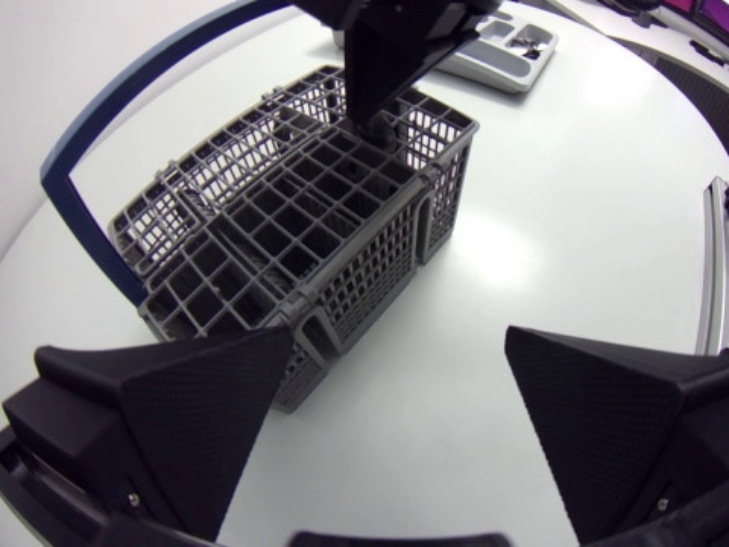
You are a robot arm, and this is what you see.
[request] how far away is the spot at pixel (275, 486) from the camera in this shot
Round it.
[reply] Approx. 21cm.
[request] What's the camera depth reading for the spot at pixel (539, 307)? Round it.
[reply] Approx. 26cm.
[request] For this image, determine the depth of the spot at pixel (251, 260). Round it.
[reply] Approx. 16cm.
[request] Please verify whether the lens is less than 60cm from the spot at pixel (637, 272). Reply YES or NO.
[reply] YES.
